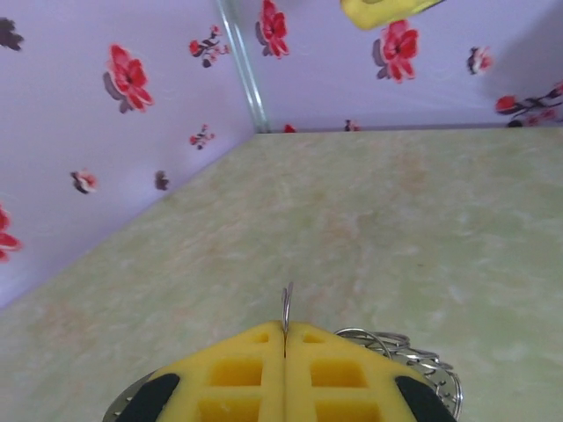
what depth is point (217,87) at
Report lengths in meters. 0.784 meters
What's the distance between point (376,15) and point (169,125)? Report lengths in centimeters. 63.6 centimeters
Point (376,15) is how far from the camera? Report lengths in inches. 5.1 inches
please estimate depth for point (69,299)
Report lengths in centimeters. 46.8 centimeters
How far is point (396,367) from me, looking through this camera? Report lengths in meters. 0.067 meters
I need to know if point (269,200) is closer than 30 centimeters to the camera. no
